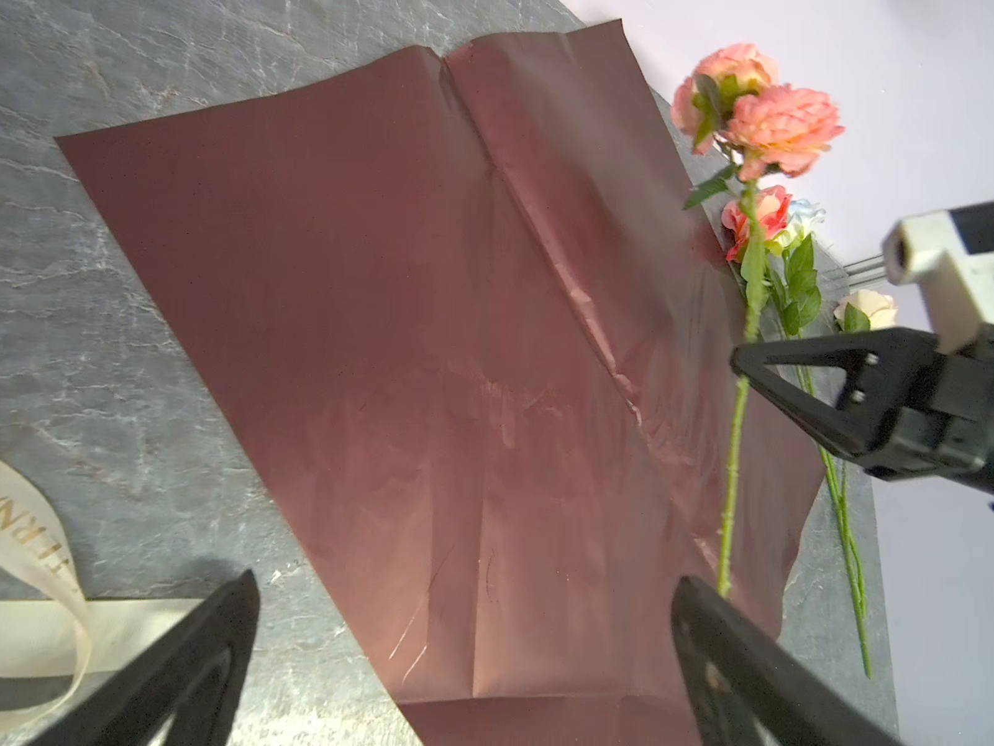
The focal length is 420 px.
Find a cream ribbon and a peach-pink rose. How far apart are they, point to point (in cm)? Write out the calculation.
Cream ribbon: at (0, 511), depth ≈ 16.1 cm
Peach-pink rose: at (783, 125), depth ≈ 27.5 cm
Offset across the image ≈ 44.0 cm
Depth offset = 27.5 − 16.1 = 11.4 cm
Total distance = √(offset across the image² + depth offset²) = √(44.0² + 11.4²) = 45.5 cm
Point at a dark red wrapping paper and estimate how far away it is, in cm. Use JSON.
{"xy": [443, 291], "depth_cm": 29.1}
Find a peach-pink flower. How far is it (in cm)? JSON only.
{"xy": [775, 198], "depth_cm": 47.0}
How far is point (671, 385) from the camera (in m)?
0.400
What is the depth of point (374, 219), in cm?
27.4
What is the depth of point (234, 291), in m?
0.225
